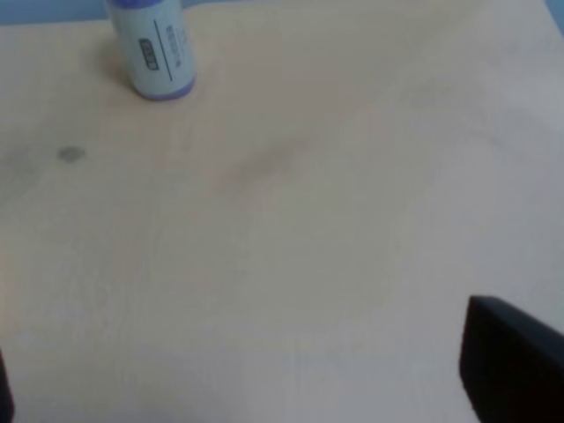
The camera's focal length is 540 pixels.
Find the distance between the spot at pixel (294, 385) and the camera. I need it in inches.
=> That's 14.5 inches.
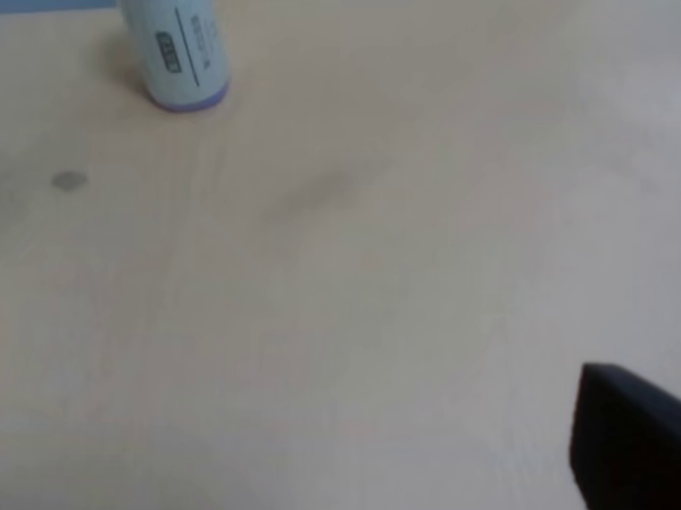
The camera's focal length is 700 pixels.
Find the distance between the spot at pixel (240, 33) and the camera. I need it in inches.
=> That's 23.6 inches.
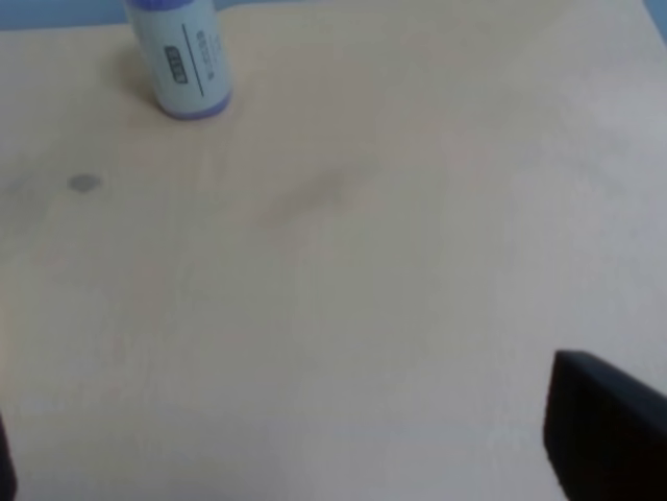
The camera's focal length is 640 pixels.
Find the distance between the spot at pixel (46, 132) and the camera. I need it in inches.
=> That's 21.2 inches.
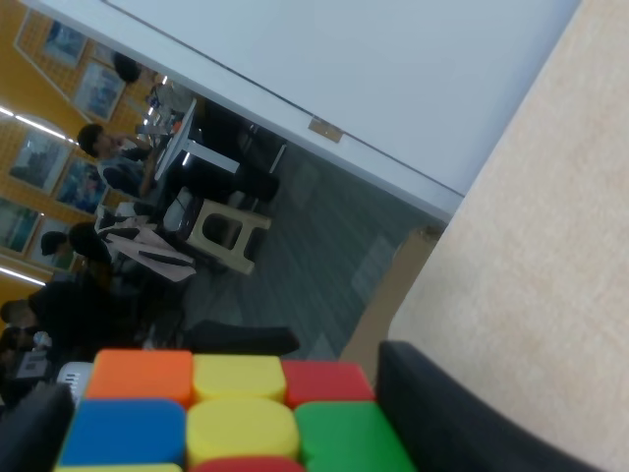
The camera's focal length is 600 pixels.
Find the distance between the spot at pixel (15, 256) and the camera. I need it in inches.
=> That's 167.9 inches.
